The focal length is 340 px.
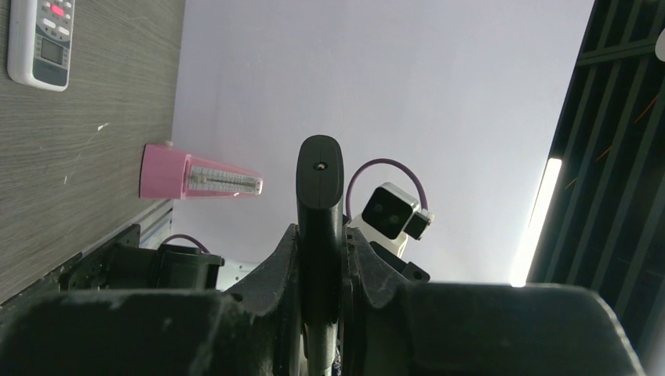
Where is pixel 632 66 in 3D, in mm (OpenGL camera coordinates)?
(1618, 662, -1807)

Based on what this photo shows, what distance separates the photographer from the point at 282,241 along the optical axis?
0.117 meters

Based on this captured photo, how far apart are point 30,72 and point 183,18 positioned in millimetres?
461

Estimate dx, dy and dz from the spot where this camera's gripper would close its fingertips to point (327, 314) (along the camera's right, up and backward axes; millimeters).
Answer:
(1, -25, 31)

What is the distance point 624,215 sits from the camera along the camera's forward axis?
1714 millimetres

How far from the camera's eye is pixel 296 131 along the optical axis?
76.7cm

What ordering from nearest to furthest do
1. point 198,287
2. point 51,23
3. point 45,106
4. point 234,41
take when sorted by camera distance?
point 51,23, point 45,106, point 198,287, point 234,41

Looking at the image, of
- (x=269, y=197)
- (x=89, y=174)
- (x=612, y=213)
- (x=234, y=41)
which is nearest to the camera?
(x=89, y=174)

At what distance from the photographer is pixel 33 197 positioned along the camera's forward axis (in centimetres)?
31.0

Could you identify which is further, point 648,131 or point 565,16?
point 648,131

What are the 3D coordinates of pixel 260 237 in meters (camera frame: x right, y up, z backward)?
(-0.170, -0.116, -0.805)

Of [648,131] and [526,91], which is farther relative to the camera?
[648,131]

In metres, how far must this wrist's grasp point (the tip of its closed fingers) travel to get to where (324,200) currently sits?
0.054

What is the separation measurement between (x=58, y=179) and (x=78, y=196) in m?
0.048

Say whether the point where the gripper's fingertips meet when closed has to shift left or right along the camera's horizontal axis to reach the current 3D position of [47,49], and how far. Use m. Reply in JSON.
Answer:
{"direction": "left", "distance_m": 0.231}

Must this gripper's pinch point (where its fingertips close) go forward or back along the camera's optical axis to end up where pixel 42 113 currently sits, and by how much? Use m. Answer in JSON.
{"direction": "forward", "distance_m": 0.156}

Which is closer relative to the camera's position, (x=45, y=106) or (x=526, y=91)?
(x=45, y=106)

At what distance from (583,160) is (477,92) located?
1.668 meters

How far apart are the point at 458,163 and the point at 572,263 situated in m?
1.703

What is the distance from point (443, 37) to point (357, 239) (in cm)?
79.2

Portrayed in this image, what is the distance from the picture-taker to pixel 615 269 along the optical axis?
5.781ft

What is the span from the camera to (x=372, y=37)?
0.752 meters

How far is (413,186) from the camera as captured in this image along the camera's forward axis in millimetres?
839

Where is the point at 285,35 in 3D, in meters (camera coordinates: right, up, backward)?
(-0.100, 0.329, -0.723)

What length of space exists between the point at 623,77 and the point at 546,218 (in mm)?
920

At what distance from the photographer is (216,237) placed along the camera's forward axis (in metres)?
0.788

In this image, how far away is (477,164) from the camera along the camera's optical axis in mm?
854
